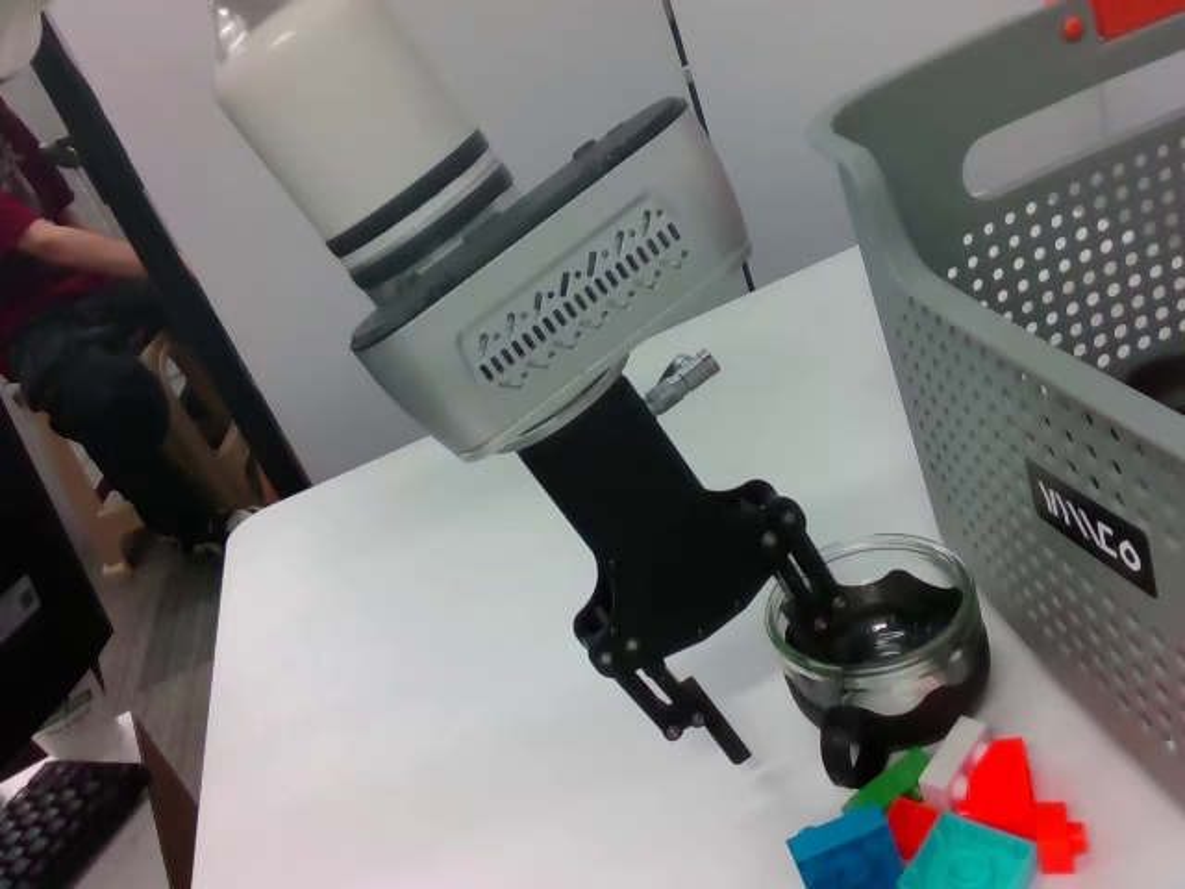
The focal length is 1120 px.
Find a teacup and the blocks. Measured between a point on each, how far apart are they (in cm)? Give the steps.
Teacup: at (880, 639), depth: about 44.0 cm
Blocks: at (945, 823), depth: about 36.4 cm
Difference across the image: about 4.6 cm
Depth difference = 44.0 - 36.4 = 7.6 cm
Distance = sqrt(difference across the image^2 + depth difference^2) = sqrt(4.6^2 + 7.6^2) = 8.9 cm
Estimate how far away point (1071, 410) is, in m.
0.296
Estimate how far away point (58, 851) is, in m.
0.827
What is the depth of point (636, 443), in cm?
33.3
